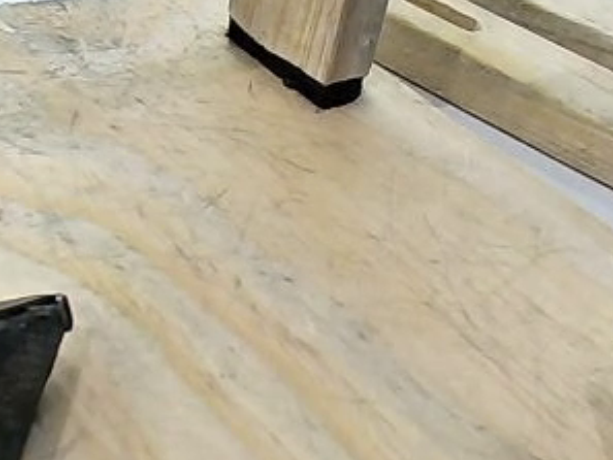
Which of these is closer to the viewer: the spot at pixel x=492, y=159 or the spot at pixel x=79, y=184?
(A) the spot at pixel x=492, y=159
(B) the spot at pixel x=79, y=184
B

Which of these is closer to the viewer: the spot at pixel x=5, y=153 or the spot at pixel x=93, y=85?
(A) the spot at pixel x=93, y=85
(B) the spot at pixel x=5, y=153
B

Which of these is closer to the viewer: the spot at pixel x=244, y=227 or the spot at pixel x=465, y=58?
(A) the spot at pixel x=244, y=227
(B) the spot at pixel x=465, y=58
A

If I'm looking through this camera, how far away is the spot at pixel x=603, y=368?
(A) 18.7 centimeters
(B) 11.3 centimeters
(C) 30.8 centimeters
B

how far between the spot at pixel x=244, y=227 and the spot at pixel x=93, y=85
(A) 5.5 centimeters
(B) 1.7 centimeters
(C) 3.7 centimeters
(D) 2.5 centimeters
A

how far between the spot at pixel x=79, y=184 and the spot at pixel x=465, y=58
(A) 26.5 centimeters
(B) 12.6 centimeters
B

